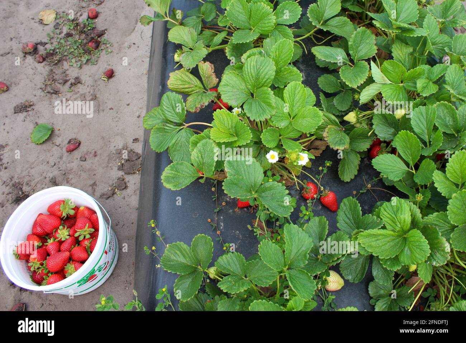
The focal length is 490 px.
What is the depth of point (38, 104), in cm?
108.9
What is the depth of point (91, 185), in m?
1.00
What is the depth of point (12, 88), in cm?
110.6
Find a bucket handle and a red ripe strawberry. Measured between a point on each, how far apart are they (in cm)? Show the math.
Bucket handle: at (107, 254), depth ≈ 84.1 cm
Red ripe strawberry: at (61, 208), depth ≈ 82.9 cm
Gap across the image ≈ 10.9 cm
Depth gap = 84.1 - 82.9 = 1.2 cm
Distance = sqrt(gap across the image^2 + depth gap^2) = sqrt(10.9^2 + 1.2^2) = 11.0 cm
